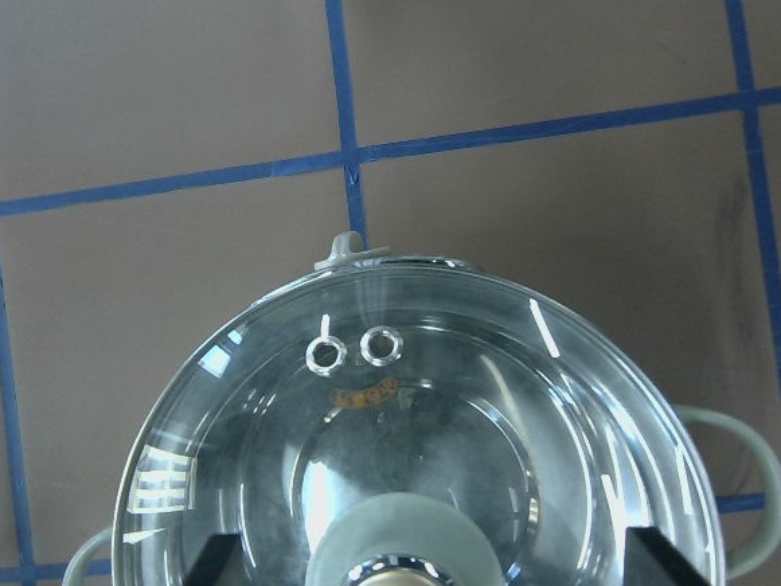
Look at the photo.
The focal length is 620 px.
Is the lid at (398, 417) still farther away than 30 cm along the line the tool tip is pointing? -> no
